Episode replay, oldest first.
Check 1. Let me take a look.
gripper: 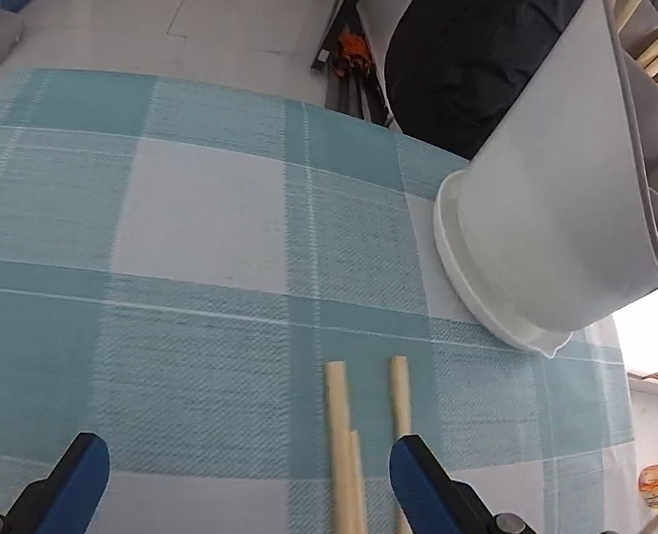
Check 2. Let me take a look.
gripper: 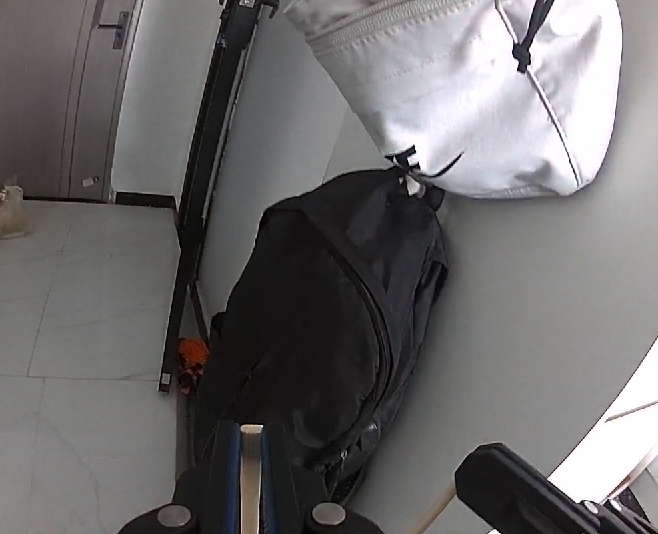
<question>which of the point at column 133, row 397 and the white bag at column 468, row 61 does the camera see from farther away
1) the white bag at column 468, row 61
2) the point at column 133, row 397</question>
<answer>2</answer>
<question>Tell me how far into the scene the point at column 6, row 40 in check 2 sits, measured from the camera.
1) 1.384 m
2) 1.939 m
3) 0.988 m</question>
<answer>1</answer>
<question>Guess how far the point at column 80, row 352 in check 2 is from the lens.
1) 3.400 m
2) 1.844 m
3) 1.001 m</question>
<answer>3</answer>
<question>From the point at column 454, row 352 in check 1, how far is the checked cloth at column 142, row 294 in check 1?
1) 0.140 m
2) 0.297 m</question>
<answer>1</answer>
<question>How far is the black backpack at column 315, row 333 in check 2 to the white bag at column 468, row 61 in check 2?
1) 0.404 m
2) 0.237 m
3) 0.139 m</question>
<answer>2</answer>
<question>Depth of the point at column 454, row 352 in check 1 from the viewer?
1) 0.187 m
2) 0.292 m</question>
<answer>1</answer>
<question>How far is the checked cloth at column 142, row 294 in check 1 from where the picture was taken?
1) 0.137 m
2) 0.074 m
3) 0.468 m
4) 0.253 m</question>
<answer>1</answer>
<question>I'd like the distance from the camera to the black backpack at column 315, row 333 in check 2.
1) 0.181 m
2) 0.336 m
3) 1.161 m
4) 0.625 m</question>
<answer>2</answer>
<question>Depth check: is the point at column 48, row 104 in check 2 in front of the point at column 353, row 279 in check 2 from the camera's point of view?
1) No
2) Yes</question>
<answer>1</answer>
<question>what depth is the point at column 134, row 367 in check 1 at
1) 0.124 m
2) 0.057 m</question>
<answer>1</answer>
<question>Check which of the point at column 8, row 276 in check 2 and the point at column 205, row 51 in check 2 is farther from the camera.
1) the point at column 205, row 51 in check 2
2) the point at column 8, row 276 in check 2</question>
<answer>1</answer>
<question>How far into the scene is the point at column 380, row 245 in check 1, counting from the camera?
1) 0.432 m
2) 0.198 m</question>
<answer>2</answer>
